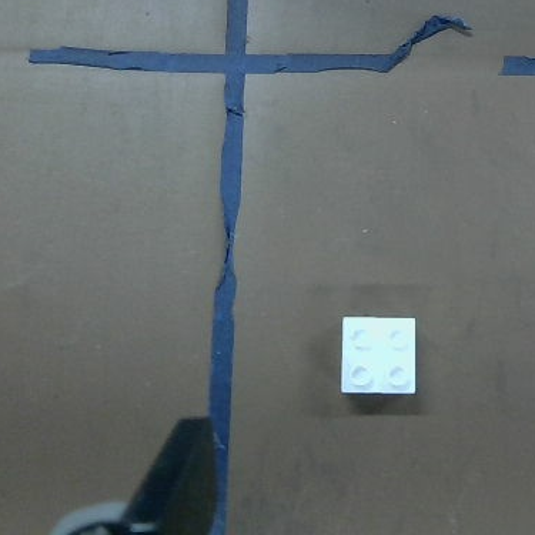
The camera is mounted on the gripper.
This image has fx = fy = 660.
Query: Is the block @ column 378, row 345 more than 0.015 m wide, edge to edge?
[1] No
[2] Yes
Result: 2
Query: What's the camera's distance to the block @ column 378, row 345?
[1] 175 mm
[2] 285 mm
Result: 2
